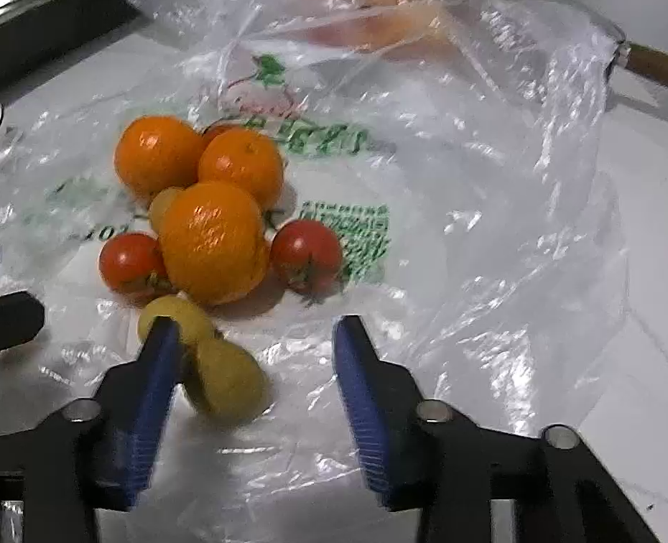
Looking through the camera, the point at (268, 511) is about 12 cm away.
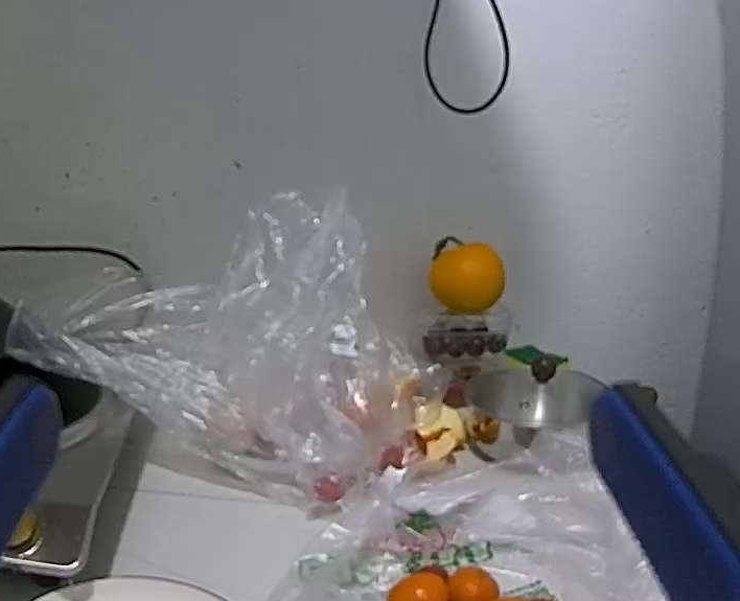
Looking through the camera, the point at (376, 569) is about 47 cm away.
